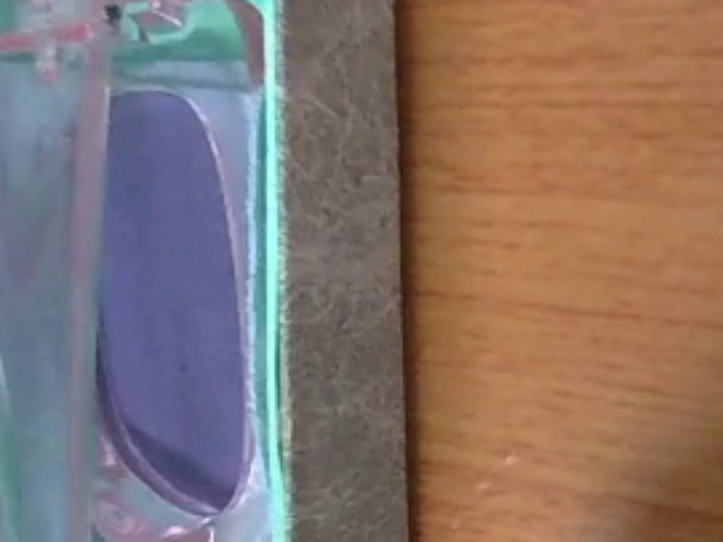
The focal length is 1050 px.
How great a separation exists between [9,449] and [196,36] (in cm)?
5.3

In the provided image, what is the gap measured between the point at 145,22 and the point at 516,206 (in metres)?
0.044

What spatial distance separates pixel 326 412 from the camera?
103 millimetres

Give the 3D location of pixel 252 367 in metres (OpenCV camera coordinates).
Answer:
(-0.011, 0.010, 0.111)

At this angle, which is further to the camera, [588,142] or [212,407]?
[212,407]

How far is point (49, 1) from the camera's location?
0.121m

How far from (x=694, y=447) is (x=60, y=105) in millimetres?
76

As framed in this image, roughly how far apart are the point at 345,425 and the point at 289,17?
0.128ft

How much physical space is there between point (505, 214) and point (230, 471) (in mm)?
44

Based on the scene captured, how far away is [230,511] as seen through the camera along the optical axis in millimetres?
121

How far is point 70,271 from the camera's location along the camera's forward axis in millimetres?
122

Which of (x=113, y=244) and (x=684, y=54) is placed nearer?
(x=684, y=54)

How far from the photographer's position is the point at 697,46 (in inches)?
3.43

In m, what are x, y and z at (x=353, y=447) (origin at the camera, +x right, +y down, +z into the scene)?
(-0.001, 0.018, 0.105)

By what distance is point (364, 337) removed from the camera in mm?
106

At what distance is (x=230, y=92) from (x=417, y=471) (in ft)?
0.146

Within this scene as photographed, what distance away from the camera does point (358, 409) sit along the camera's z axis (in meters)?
0.106

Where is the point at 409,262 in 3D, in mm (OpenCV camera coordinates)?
(5, -1, 111)

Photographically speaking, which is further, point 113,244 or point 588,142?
point 113,244

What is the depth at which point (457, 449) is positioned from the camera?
0.109 meters

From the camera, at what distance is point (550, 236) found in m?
0.099
